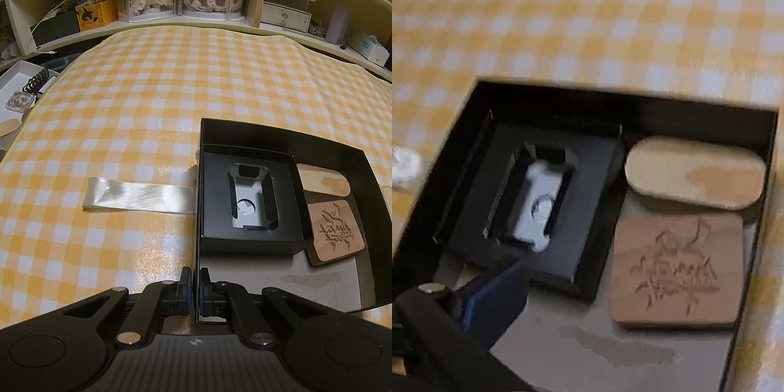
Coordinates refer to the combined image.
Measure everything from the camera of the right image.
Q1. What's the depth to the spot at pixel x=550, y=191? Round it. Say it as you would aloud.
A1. thirty-three centimetres

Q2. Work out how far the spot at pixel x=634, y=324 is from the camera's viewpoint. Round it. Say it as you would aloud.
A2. twenty-eight centimetres

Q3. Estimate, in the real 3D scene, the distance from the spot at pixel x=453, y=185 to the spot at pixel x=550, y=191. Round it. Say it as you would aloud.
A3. seven centimetres

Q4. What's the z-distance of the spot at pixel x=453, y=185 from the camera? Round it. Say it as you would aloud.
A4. thirty-two centimetres

